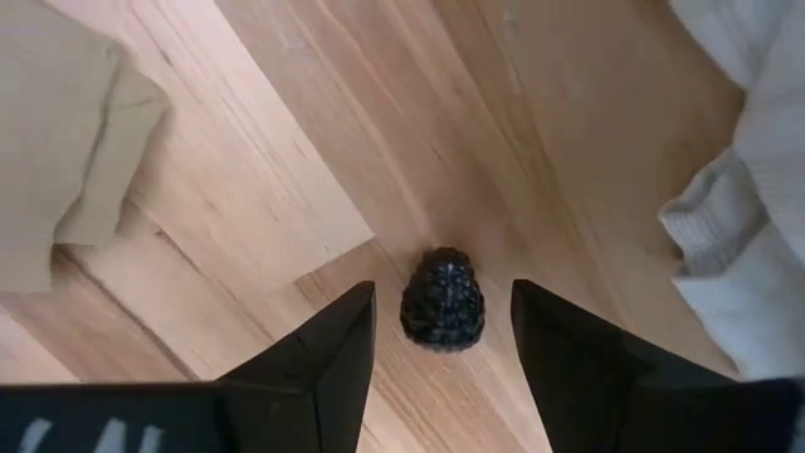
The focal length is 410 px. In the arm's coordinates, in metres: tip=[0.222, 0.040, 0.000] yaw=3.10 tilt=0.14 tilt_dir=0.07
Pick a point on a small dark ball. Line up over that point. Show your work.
Small dark ball: pixel (443, 297)
Spot straight below the gripper: (449, 296)
Error right in the image ≈ -0.001 m
Error up in the image ≈ 0.000 m
Image right, in the arm's axes = (cos(yaw), sin(yaw)) = (cos(3.10), sin(3.10)) = (-0.999, 0.042)
Image up, in the arm's axes = (-sin(yaw), cos(yaw)) = (-0.042, -0.999)
Move = error right × image right + error up × image up = -0.001 × (-0.999, 0.042) + 0.000 × (-0.042, -0.999) = (0.001, 0.000) m
Target = tip + move = (0.222, 0.040) + (0.001, 0.000) = (0.223, 0.040) m
Length of the move = √(0.001² + 0.000²) = 0.001 m
Lined up before moving (within 0.02 m)? 0.001 < 0.02, so yes
